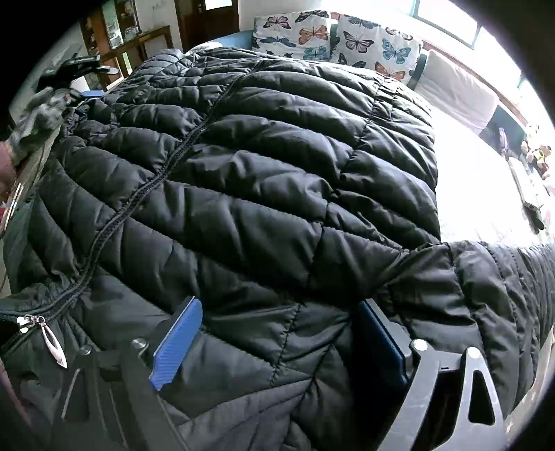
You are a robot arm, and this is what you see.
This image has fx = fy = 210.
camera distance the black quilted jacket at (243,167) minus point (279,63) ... -1.9 in
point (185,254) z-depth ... 4.5 in
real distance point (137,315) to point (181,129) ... 5.8 in
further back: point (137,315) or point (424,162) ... Point (424,162)
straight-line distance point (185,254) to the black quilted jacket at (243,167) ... 2.6 in
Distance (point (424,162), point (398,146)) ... 0.9 in
